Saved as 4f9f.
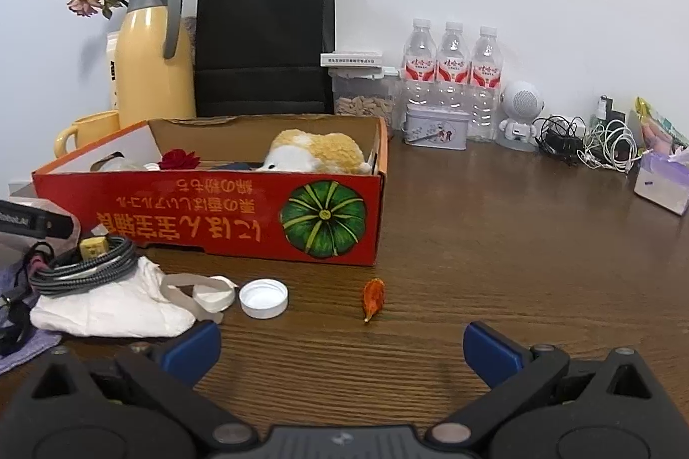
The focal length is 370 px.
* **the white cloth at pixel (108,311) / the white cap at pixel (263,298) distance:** 3.8 inches.
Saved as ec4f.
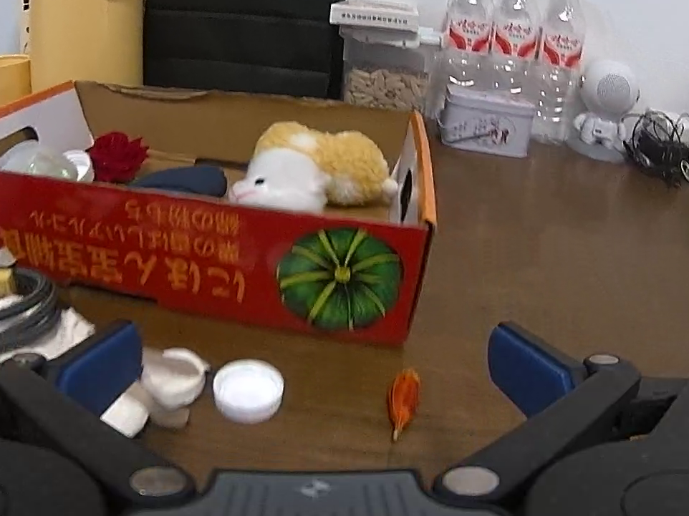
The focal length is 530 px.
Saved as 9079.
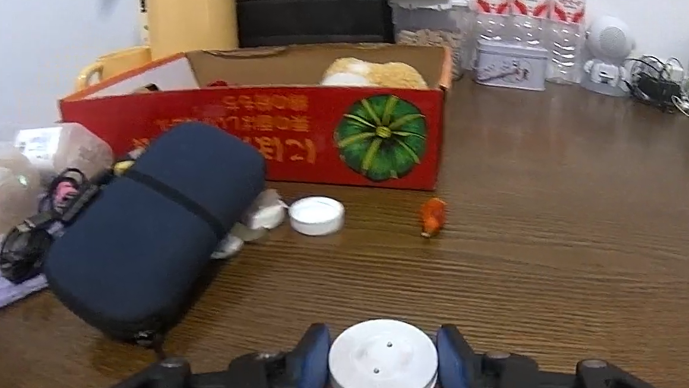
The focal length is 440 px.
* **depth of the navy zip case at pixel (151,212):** 7.5 inches.
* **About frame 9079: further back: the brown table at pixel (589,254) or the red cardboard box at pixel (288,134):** The red cardboard box.
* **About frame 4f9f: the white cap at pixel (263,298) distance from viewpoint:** 8.7 inches.
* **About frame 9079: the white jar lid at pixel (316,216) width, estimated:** 1.3 inches.
